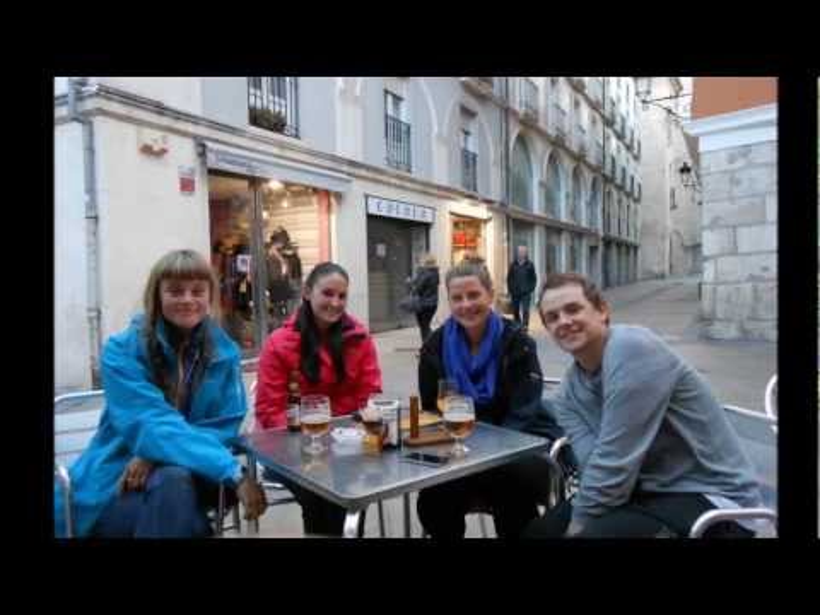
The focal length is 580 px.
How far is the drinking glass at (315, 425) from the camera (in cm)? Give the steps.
Edges: (315, 394), (315, 456)
Physical span ≈ 21.0 cm
Apparent span = 456 − 394 = 62 px
Depth = focal length × physical span / apparent span = 580 × 21.0 / 62 = 196.5 cm
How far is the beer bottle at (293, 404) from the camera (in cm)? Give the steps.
Edges: (294, 372), (293, 430)
Physical span ≈ 24.7 cm
Apparent span = √((294 − 293)² + (430 − 372)²) = 58 px
Depth = focal length × physical span / apparent span = 580 × 24.7 / 58 = 247.0 cm
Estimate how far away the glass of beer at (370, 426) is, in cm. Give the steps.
Edges: (370, 400), (375, 452)
Physical span ≈ 17.9 cm
Apparent span = √((375 − 370)² + (452 − 400)²) = 52 px
Depth = focal length × physical span / apparent span = 580 × 17.9 / 52 = 199.7 cm
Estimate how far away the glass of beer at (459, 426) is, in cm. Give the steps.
Edges: (458, 394), (458, 457)
Physical span ≈ 21.1 cm
Apparent span = 457 − 394 = 63 px
Depth = focal length × physical span / apparent span = 580 × 21.1 / 63 = 194.3 cm
